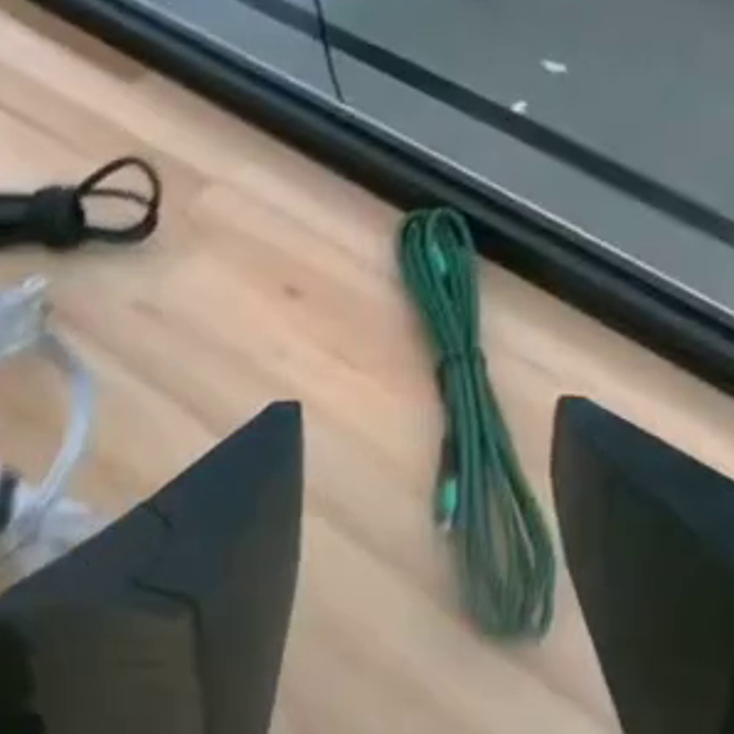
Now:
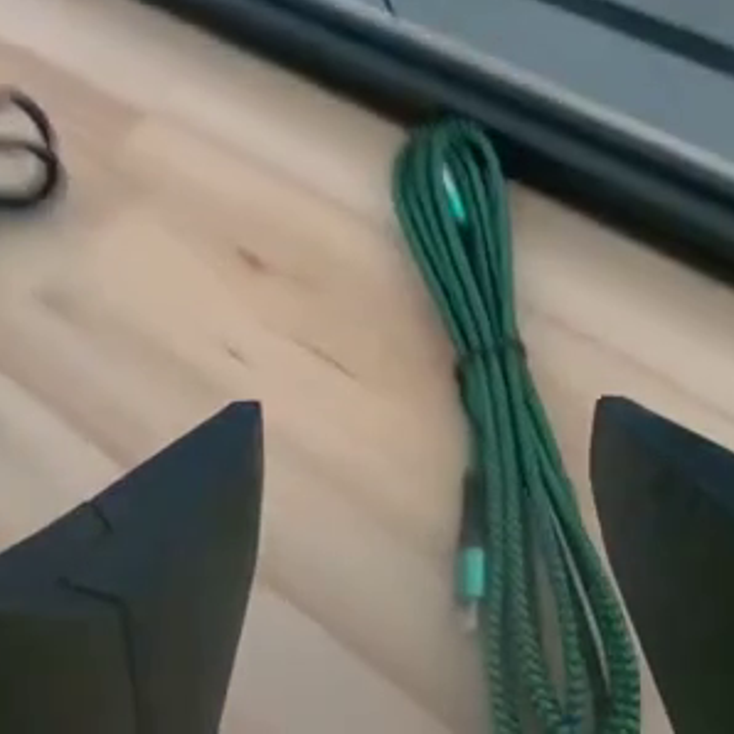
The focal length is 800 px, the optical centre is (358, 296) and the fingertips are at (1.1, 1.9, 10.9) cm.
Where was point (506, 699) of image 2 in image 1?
[470, 581]
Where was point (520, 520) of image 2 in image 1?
[481, 468]
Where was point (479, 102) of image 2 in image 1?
[455, 194]
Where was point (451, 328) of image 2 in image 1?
[435, 344]
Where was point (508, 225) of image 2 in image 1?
[476, 279]
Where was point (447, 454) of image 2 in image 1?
[429, 425]
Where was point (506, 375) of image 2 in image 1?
[473, 377]
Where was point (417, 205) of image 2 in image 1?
[413, 262]
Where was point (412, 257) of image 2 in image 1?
[408, 296]
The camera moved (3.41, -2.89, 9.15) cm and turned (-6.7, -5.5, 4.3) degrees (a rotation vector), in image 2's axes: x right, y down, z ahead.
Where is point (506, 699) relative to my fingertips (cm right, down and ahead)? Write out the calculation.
In image 1: (470, 581)
Lens distortion: small
Corrected for the turn = (470, 581) rotated by (6.7, 5.5, -4.3) degrees = (562, 472)
Disparity in y = 472 - 699 = -227 px
Pixels from centre = 472 - 296 = 176 px
Depth = (focal length · move down - pixels from centre · move ahead) / disparity = (800 · (-2.89) - 176 · 9.15) / (-227) = (-2312 - 1610.4) / (-227) = -3922.4 / (-227) = 17.3 cm
Right of the camera = (x - centre x) · depth / focal length = (506 - 358) · 17.3 / 800 = 3.2 cm
Down from the camera = (y - centre y) · depth / focal length = (699 - 296) · 17.3 / 800 = 8.7 cm
From the fingertips = (right, down, depth) - fingertips = (3.2, 8.7, 17.3) - (1.1, 1.9, 10.9) = (2.1, 6.8, 6.4) cm
Is that point where the fingertips would close? no
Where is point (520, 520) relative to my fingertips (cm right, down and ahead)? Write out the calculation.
In image 1: (481, 468)
Lens distortion: small
Corrected for the turn = (481, 468) rotated by (6.7, 5.5, -4.3) degrees = (567, 362)
Disparity in y = 362 - 520 = -158 px
Pixels from centre = 362 - 296 = 66 px
Depth = (focal length · move down - pixels from centre · move ahead) / disparity = (800 · (-2.89) - 66 · 9.15) / (-158) = (-2312 - 603.9) / (-158) = -2915.9 / (-158) = 18.5 cm
Right of the camera = (x - centre x) · depth / focal length = (520 - 358) · 18.5 / 800 = 3.7 cm
Down from the camera = (y - centre y) · depth / focal length = (520 - 296) · 18.5 / 800 = 5.2 cm
From the fingertips = (right, down, depth) - fingertips = (3.7, 5.2, 18.5) - (1.1, 1.9, 10.9) = (2.6, 3.3, 7.6) cm
Is that point where the fingertips would close? no
